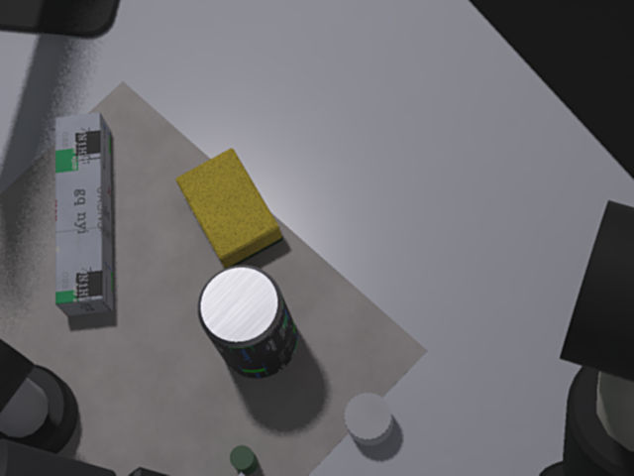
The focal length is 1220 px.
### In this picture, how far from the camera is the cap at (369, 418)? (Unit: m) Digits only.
1.071

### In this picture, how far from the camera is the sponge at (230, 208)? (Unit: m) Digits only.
1.153

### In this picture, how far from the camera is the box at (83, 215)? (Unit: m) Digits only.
1.164

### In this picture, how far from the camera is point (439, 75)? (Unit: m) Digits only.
1.219

